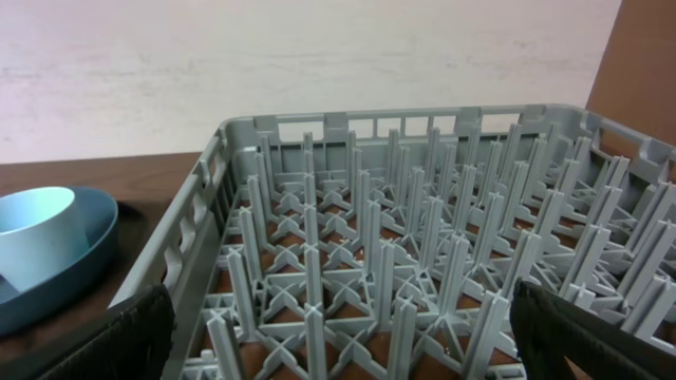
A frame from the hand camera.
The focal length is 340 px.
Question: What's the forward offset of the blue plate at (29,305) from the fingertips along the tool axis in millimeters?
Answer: 135 mm

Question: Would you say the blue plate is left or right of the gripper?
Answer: left

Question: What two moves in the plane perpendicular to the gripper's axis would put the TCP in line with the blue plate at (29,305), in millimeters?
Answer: 245 mm to the left, then 127 mm down

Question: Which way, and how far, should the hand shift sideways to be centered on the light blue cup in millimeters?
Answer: 237 mm to the left

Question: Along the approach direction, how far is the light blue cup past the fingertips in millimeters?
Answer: 161 mm

